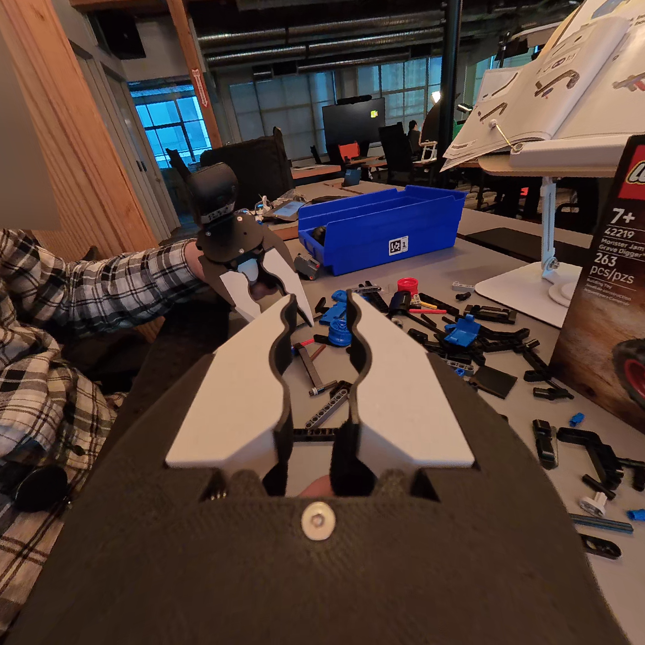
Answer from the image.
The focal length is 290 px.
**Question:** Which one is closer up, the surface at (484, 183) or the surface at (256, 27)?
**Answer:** The surface at (484, 183).

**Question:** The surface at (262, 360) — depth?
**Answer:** 9.0 cm.

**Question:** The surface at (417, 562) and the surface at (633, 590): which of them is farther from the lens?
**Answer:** The surface at (633, 590).

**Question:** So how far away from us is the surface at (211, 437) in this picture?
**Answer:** 6.7 cm.

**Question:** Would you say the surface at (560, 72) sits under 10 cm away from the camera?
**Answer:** No.

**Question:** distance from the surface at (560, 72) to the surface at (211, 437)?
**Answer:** 48.0 cm.

